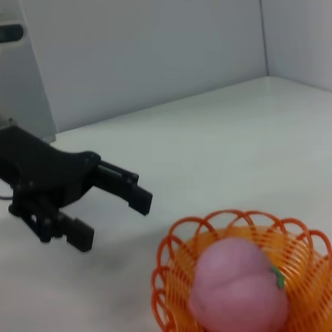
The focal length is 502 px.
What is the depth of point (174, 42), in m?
0.877
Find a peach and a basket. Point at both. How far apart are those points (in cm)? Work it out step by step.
Peach: pixel (236, 294), depth ≈ 29.4 cm
Basket: pixel (318, 261), depth ≈ 34.5 cm
Difference in the image plane ≈ 6.4 cm
Depth difference = 34.5 - 29.4 = 5.1 cm
Total distance = √(difference in the image plane² + depth difference²) = √(6.4² + 5.1²) = 8.2 cm
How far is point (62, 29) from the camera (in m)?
0.810
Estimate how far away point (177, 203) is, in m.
0.527
